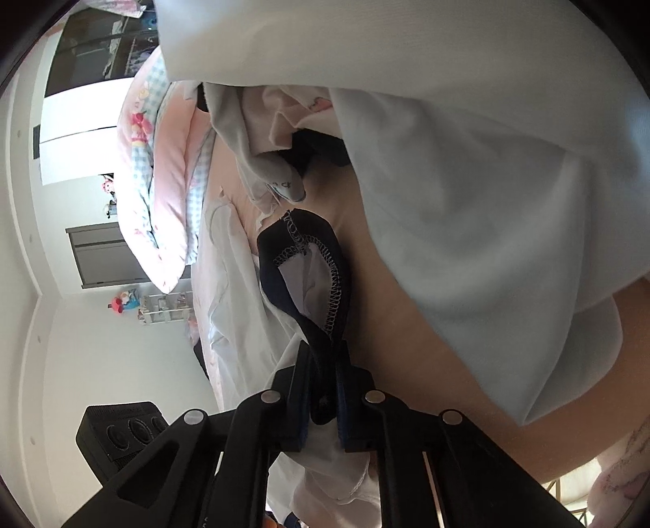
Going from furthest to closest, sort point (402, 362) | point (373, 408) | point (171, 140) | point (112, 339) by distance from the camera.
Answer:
1. point (112, 339)
2. point (171, 140)
3. point (402, 362)
4. point (373, 408)

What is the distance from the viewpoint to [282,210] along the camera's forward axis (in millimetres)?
207

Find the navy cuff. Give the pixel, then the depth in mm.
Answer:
(320,260), 123 mm

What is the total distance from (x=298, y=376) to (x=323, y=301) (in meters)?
0.040

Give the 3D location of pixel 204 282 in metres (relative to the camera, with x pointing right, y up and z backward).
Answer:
(-0.435, 0.001, -0.834)

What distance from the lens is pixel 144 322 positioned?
226.3 centimetres

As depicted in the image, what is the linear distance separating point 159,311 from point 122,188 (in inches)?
85.33

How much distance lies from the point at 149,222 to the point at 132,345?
209.8 cm

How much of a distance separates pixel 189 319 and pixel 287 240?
8.544 ft

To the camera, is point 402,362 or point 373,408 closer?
point 373,408

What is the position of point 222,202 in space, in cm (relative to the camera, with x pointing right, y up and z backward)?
(-16.5, 12.9, -36.6)

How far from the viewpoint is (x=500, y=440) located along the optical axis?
0.060m

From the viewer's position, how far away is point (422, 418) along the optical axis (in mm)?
71

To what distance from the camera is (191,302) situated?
8.449ft

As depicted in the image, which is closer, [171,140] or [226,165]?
[226,165]

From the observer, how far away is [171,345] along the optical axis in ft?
7.330

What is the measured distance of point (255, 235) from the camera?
0.278 metres

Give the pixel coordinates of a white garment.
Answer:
(466, 182)

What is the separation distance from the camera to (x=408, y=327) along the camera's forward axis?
9.9 centimetres
